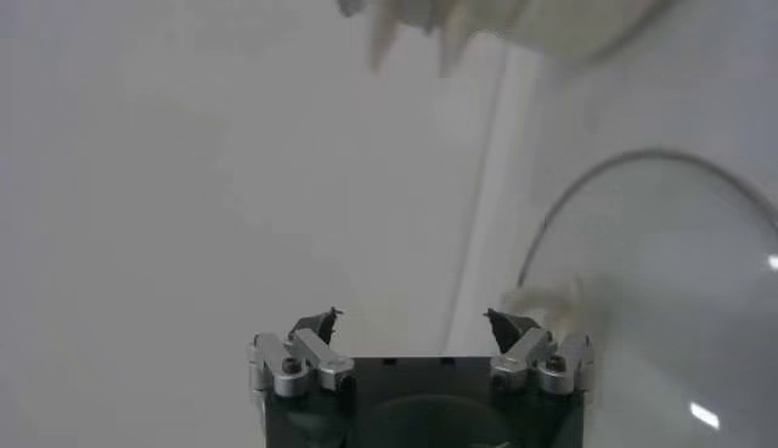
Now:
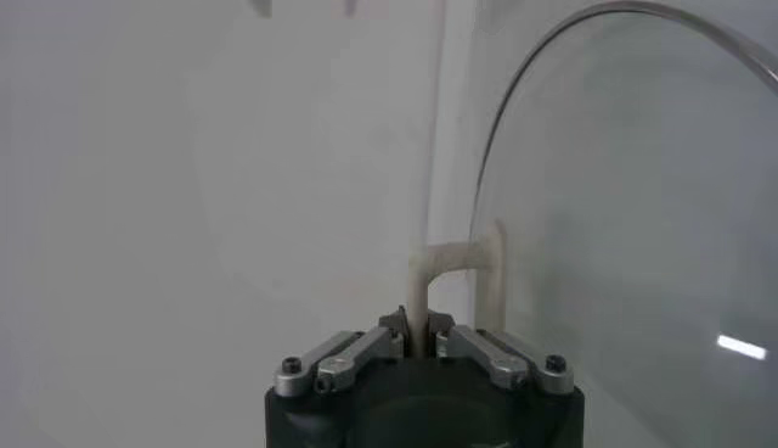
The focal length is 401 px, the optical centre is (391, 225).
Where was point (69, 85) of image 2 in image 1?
[180, 97]
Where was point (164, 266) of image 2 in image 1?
[234, 258]
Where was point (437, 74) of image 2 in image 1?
[491, 116]
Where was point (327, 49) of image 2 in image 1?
[398, 85]
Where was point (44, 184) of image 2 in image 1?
[147, 177]
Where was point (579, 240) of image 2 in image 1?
[614, 281]
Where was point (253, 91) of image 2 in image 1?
[330, 116]
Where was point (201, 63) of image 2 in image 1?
[289, 88]
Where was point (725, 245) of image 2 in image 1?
[724, 298]
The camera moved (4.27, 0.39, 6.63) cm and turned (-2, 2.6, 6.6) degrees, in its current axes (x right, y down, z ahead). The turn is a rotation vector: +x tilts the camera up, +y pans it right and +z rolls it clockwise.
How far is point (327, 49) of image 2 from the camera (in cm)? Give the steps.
Match in image 1: (398, 85)
Lens distortion: small
Corrected for the turn = (398, 85) rotated by (2, -2.6, -6.6) degrees = (363, 70)
Parallax in x = 363 - 327 = 36 px
Pixels from centre = 363 - 391 = -28 px
Depth = (focal length * move right - pixels from centre * move ahead) / parallax = (401 * 4.27 - (-28) * 6.63) / 36 = (1712.27 - (-185.64)) / 36 = 1897.91 / 36 = 52.7 cm
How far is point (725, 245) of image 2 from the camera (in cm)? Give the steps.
Match in image 1: (724, 298)
Lens distortion: small
Corrected for the turn = (724, 298) rotated by (2, -2.6, -6.6) degrees = (698, 245)
Parallax in x = 698 - 725 = -27 px
Pixels from centre = 698 - 391 = 307 px
Depth = (focal length * move right - pixels from centre * move ahead) / parallax = (401 * 4.27 - 307 * 6.63) / (-27) = (1712.27 - 2035.41) / (-27) = -323.14 / (-27) = 12.0 cm
